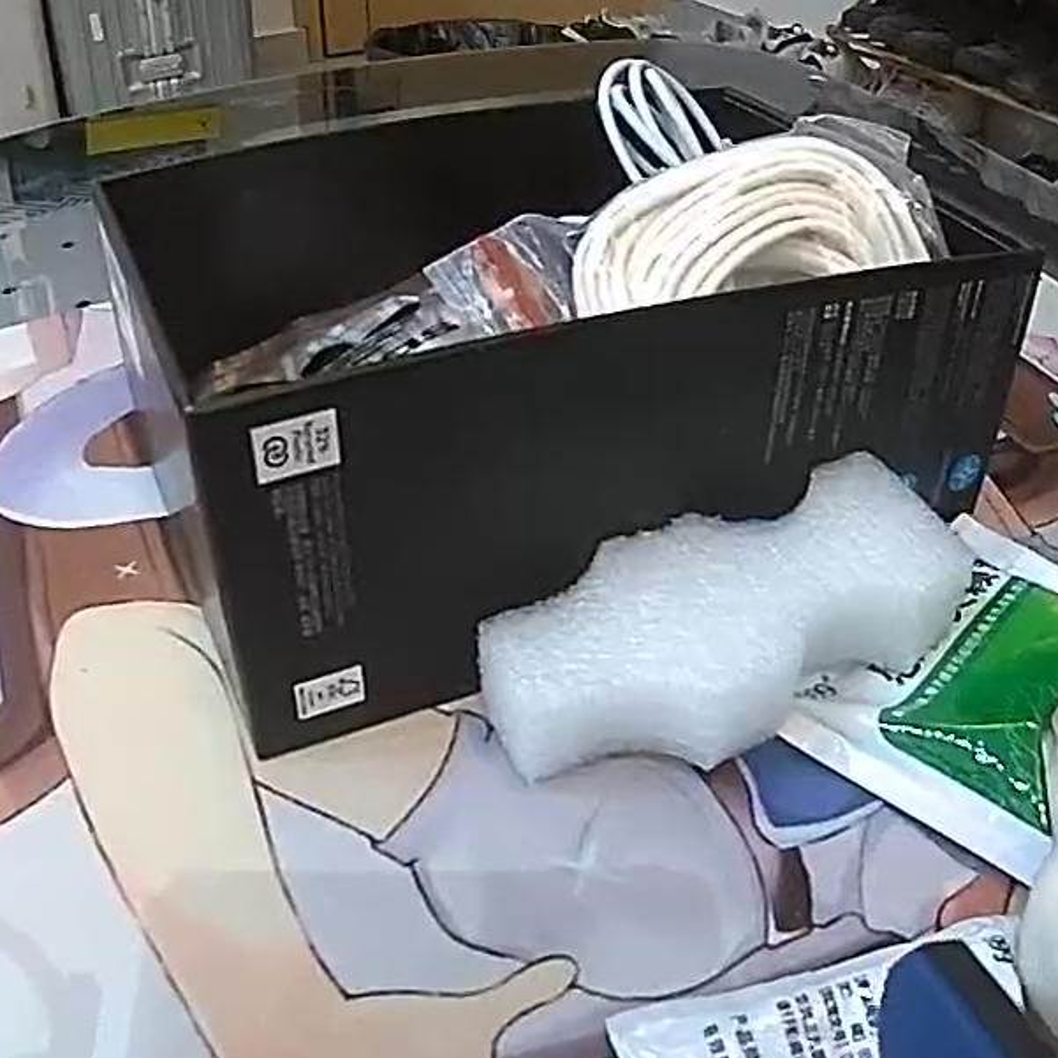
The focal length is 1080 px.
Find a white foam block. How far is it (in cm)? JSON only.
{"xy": [685, 645], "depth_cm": 17.7}
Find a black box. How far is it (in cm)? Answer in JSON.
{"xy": [352, 518], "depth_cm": 16.8}
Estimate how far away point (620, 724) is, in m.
0.177
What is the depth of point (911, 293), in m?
0.184
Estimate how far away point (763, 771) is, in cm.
19.1
